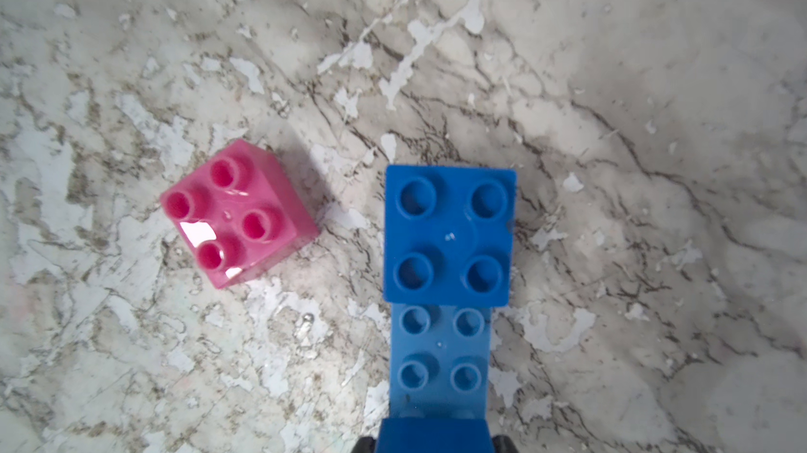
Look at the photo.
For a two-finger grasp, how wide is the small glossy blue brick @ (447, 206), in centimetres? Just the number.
3.0
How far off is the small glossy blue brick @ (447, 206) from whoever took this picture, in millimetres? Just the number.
77
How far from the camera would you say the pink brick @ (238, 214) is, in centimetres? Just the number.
9.9
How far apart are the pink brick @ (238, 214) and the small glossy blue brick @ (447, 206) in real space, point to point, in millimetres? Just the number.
66
